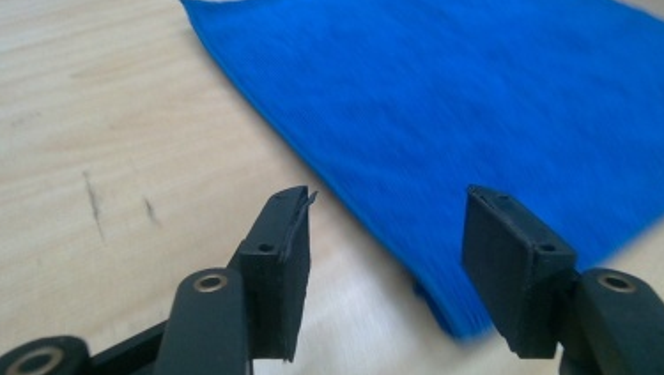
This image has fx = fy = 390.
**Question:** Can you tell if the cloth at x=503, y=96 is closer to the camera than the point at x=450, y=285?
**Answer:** Nope.

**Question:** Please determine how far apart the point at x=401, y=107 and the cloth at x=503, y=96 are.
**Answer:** 6.3 centimeters.

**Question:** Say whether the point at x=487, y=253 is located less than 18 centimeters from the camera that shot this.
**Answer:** Yep.

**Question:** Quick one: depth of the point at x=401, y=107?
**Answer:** 21.6 centimeters.

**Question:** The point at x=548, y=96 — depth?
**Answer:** 22.3 centimeters.

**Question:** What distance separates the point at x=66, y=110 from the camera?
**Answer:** 21.5 centimeters.

